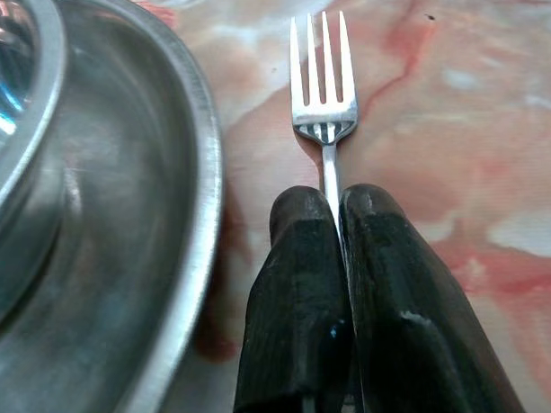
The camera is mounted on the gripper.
| the spot at (165, 59) to the spot at (358, 306) depth separation | 4.2cm. |
| further back: the spot at (546, 323) or the spot at (289, 49) | The spot at (289, 49). |
| the spot at (448, 111) camera distance | 12.3cm. |
| the spot at (465, 254) depth | 9.9cm. |
